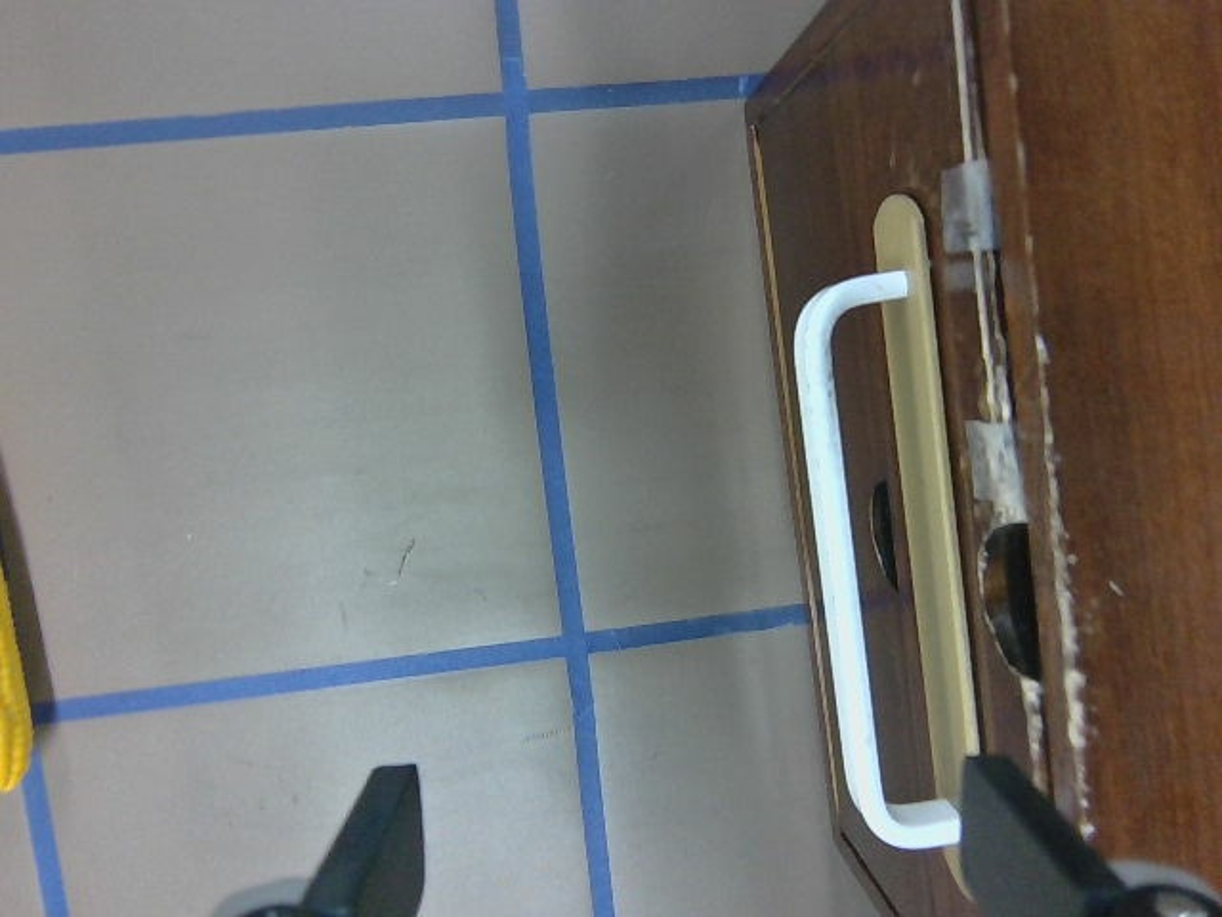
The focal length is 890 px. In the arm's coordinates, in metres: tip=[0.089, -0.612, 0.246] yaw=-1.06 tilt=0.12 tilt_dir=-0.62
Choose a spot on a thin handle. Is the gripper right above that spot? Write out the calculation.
Thin handle: at (839, 575)
Going straight down, the gripper lands at: (591, 555)
Gap right in the image ~ 0.063 m
Gap up in the image ~ 0.018 m (measured in the arm's xy plane; from this camera angle, the point appears below the landing spot)
Image right, in the arm's axes = (cos(yaw), sin(yaw)) = (cos(-1.06), sin(-1.06)) = (0.489, -0.872)
Image up, in the arm's axes = (-sin(yaw), cos(yaw)) = (0.872, 0.489)
Move = gap right * image right + gap up * image up = 0.063 * (0.489, -0.872) + 0.018 * (0.872, 0.489) = (0.047, -0.046) m
Goal = tip + move = (0.089, -0.612) + (0.047, -0.046) = (0.136, -0.658) m
Distance to move = sqrt(0.047**2 + (-0.046)**2) = 0.066 m
Lined up (within 0.02 m)? 0.066 >= 0.02, so no
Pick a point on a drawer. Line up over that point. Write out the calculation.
Drawer: at (791, 232)
Going straight down, the gripper lands at: (591, 555)
Gap right in the image ~ 0.080 m
Gap up in the image ~ 0.136 m
Image right, in the arm's axes = (cos(yaw), sin(yaw)) = (cos(-1.06), sin(-1.06)) = (0.489, -0.872)
Image up, in the arm's axes = (-sin(yaw), cos(yaw)) = (0.872, 0.489)
Move = gap right * image right + gap up * image up = 0.080 * (0.489, -0.872) + 0.136 * (0.872, 0.489) = (0.158, -0.003) m
Goal = tip + move = (0.089, -0.612) + (0.158, -0.003) = (0.247, -0.615) m
Distance to move = sqrt(0.158**2 + (-0.003)**2) = 0.158 m
Lined up before moving (within 0.02 m)? 0.158 >= 0.02, so no
